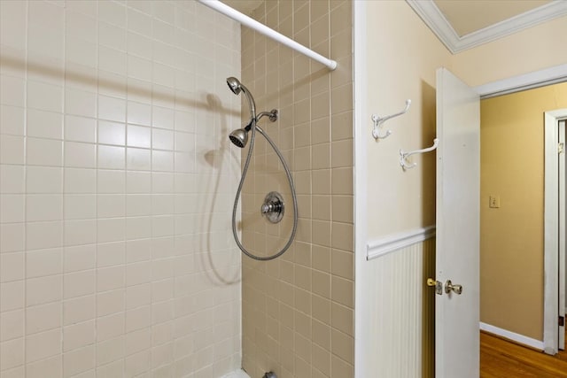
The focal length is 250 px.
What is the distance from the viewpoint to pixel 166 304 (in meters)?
1.16

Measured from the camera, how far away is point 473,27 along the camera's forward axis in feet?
5.03

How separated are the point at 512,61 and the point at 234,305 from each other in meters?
2.16

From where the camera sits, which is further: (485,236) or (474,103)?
(485,236)

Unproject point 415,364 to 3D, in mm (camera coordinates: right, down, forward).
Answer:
(661, 875, 1258)

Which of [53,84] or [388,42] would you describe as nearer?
[53,84]

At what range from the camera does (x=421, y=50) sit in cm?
137

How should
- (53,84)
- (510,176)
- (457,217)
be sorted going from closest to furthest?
1. (53,84)
2. (457,217)
3. (510,176)

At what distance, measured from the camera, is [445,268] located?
48.2 inches

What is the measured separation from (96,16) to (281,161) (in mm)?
931

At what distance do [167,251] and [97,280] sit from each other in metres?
0.27

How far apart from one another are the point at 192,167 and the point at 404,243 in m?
1.08

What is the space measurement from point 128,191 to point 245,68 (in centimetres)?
88

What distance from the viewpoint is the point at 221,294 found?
135cm

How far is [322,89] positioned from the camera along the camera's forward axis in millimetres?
983

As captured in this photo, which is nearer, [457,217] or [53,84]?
[53,84]

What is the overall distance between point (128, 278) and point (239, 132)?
77cm

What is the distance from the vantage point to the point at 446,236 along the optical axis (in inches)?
48.8

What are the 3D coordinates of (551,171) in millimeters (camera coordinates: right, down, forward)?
(2212, -146, 2080)

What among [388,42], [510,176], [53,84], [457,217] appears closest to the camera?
[53,84]

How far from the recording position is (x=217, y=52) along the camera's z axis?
133cm

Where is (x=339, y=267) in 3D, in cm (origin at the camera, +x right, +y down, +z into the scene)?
(20, 29, 92)

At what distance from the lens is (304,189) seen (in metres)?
1.05
